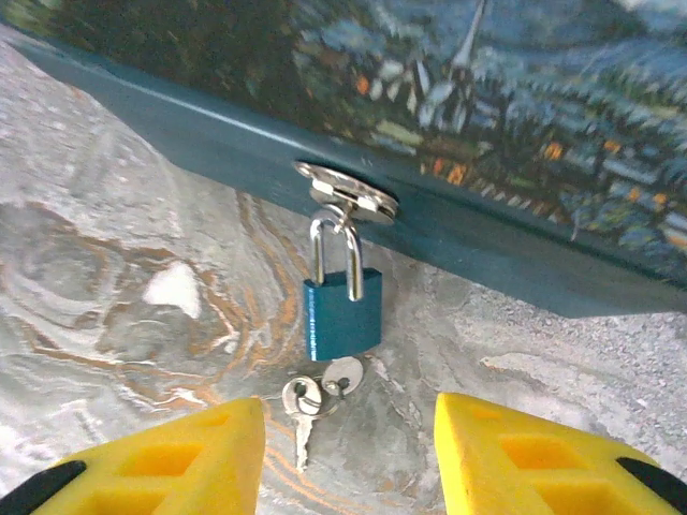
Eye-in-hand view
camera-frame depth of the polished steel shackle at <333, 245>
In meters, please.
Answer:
0.149
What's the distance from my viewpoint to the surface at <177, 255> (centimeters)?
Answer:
15.1
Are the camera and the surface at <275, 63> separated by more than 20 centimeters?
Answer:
No.
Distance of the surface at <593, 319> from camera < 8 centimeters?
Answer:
No.
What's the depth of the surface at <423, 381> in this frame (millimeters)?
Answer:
139
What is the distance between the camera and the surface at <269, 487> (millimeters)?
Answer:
136
